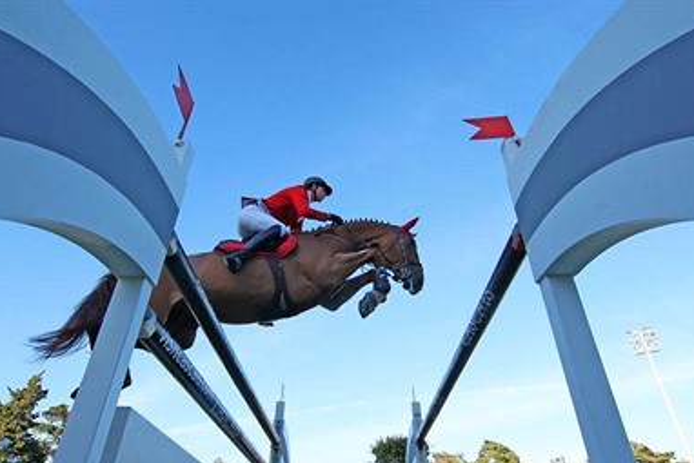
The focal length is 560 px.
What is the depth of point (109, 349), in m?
2.97
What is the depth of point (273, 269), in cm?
365.5
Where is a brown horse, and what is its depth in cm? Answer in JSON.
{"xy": [264, 287], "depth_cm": 365.2}
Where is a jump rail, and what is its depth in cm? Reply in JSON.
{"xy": [476, 324], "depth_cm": 379.6}
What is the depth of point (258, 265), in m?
3.66
